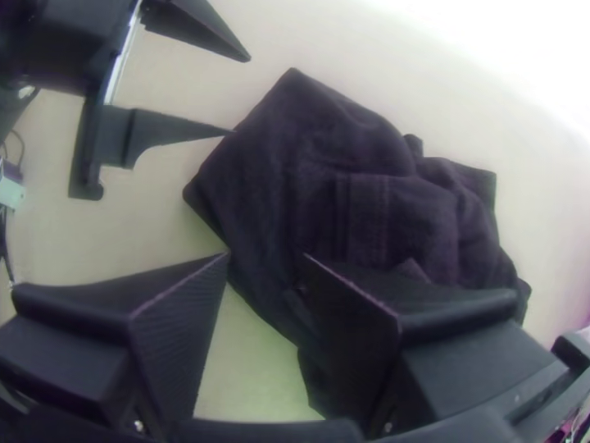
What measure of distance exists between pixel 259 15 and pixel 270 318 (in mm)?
391

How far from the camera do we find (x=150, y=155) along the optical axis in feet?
0.96

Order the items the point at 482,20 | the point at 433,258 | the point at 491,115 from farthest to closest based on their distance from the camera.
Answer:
the point at 482,20, the point at 491,115, the point at 433,258

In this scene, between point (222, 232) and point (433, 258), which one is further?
point (222, 232)

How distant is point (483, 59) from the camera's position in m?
0.25

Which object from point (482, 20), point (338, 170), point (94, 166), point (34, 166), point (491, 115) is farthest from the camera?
point (34, 166)

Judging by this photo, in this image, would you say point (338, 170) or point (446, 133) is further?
point (446, 133)

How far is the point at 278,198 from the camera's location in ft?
0.70

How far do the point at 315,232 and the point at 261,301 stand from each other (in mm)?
67

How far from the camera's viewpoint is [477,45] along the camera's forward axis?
0.845 ft

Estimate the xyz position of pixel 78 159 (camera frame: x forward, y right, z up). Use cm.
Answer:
(10.4, -10.4, 2.7)

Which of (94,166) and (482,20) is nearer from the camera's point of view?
(94,166)

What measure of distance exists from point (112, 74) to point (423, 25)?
36.6 cm

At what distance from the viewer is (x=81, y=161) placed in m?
0.10

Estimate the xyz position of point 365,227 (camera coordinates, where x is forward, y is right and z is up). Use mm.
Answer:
(185, 47, -5)

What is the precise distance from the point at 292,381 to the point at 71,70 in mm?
261

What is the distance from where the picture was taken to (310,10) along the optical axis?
31.2 cm

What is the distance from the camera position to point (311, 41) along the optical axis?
0.969 feet

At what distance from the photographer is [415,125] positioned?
249mm

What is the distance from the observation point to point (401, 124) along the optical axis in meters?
0.25

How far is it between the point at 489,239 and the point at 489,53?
10.09 inches

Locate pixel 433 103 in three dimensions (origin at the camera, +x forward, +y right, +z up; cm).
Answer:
(25.1, 14.9, 11.7)

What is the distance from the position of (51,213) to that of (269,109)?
36.2cm
